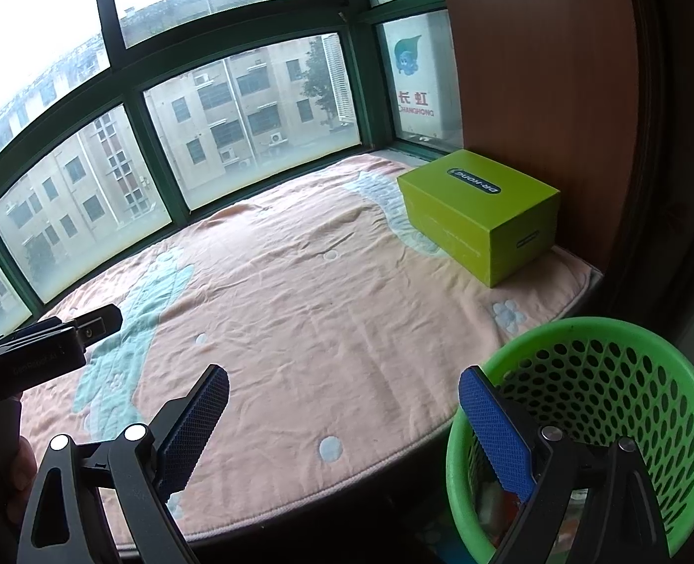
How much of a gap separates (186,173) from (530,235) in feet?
2.59

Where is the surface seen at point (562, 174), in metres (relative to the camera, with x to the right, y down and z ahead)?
(0.289, -0.145, 0.317)

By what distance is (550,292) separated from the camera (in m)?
0.31

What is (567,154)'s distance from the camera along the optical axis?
0.29 meters

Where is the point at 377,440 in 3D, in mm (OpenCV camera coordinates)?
(27, 139, 241)

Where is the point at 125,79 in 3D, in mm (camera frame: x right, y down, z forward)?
(-524, -483, 458)

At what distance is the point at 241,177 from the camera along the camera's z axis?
2.579 feet

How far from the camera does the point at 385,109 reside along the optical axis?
81.2cm

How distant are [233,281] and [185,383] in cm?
19.7

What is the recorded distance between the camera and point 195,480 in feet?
0.75

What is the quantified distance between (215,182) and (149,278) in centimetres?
33.1

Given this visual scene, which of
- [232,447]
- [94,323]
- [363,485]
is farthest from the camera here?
[232,447]

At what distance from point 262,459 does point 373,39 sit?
38.20 inches

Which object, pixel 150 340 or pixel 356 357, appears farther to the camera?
pixel 150 340

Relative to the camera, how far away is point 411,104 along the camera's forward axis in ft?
3.23

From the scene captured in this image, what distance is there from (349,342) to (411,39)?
101.9cm

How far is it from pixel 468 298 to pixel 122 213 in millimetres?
849

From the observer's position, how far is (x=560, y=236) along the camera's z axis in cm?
36.4

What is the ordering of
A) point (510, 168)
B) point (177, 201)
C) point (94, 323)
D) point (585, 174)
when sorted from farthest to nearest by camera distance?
point (177, 201) → point (510, 168) → point (585, 174) → point (94, 323)

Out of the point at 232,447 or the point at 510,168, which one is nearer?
the point at 232,447

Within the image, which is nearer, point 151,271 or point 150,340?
point 150,340

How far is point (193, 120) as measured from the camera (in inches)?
25.01

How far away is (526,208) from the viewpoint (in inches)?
11.85
